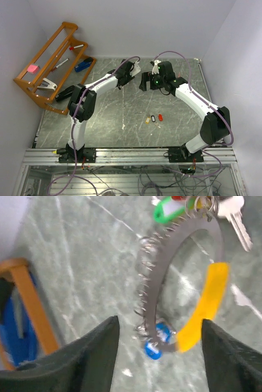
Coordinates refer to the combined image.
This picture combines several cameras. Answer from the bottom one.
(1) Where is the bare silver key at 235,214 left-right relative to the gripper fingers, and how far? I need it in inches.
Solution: right: 2.3 in
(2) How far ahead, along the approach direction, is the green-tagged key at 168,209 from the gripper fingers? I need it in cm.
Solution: around 12.2 cm
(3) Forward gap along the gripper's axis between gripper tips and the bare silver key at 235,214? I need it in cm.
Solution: around 9.5 cm
